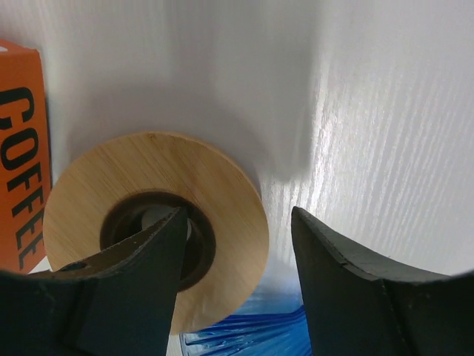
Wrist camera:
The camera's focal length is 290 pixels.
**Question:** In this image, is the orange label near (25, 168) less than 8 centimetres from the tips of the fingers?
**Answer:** No

